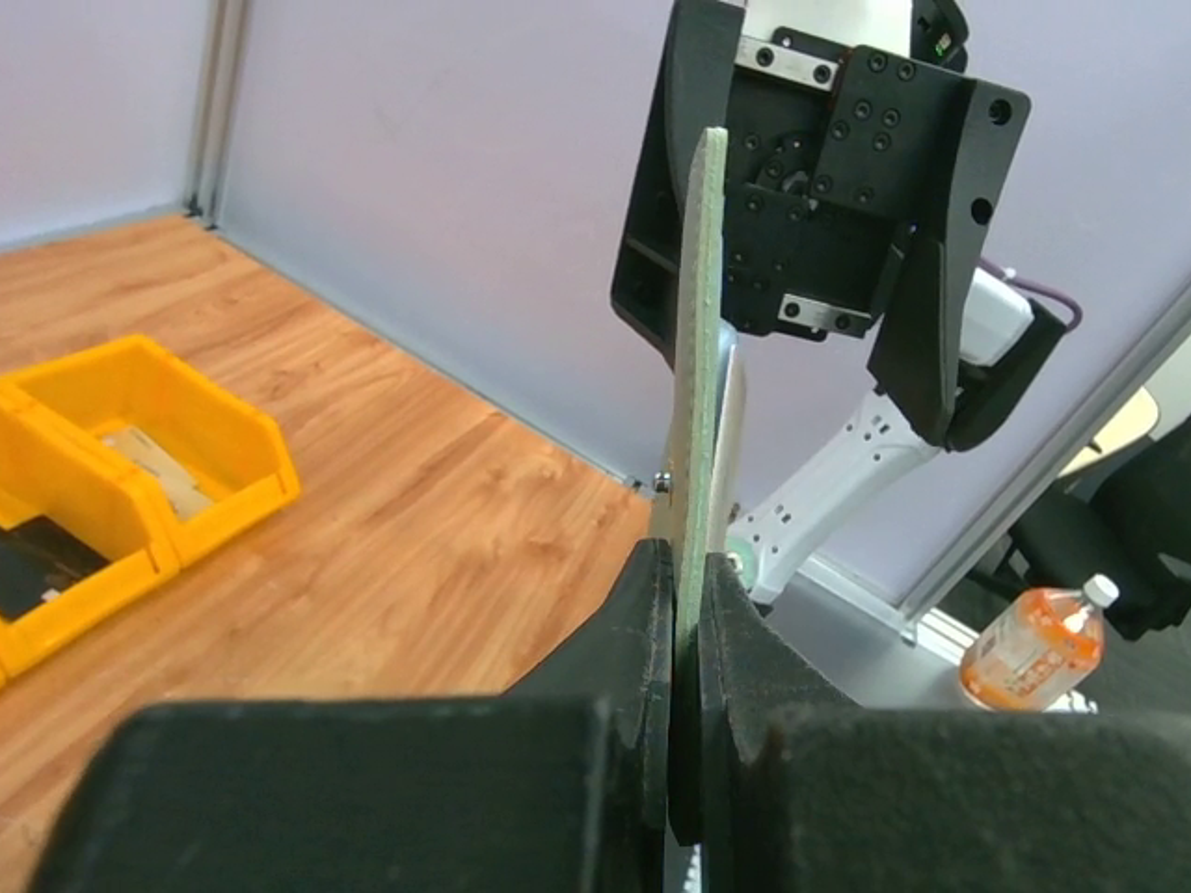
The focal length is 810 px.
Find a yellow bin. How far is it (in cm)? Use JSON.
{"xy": [123, 386], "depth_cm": 65.4}
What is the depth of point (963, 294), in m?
0.243
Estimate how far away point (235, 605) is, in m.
0.602
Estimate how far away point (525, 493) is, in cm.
85.1
